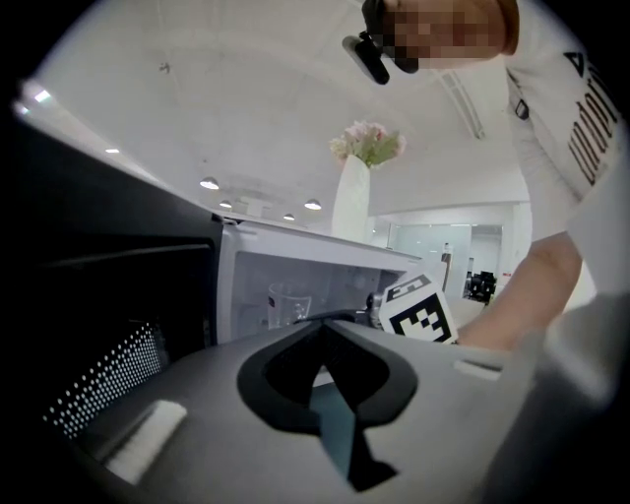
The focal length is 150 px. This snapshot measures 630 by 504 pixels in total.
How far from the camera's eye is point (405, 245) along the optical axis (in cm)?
444.2

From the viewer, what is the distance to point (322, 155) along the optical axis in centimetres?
343.6

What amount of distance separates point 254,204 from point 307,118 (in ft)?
14.324

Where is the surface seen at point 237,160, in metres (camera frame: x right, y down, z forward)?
(-2.401, -2.688, 3.776)

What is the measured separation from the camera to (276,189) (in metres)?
5.462

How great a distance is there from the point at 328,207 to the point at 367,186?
5.930 metres

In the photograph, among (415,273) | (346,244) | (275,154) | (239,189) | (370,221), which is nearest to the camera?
(346,244)

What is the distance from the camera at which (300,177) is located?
4577mm

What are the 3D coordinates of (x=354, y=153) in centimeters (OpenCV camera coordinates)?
(8.0, -20.8, 28.1)

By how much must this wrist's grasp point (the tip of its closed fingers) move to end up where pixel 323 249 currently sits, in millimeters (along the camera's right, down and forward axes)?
(-1, -54, 53)

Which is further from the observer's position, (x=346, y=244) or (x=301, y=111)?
(x=301, y=111)

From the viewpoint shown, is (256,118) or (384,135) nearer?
(384,135)

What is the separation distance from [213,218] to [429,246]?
4925 millimetres

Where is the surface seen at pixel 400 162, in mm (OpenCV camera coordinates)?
(1986, -2094, 3004)

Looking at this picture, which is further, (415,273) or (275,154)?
(275,154)

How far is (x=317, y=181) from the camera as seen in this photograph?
4.678 meters

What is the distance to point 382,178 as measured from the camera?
3470 mm

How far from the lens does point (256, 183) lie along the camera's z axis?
5084 mm

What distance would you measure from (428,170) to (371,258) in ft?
11.791

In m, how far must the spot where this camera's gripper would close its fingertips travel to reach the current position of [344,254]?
0.085

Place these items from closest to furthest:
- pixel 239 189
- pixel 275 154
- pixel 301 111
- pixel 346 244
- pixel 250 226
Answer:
pixel 250 226 → pixel 346 244 → pixel 301 111 → pixel 275 154 → pixel 239 189

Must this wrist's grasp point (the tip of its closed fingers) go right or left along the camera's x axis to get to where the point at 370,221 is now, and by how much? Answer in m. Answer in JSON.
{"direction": "right", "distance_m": 1.613}

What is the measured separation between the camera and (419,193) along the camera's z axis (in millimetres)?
2662

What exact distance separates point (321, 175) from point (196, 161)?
13.530 ft

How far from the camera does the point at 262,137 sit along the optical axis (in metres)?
2.931

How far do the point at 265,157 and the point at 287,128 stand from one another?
1314 millimetres
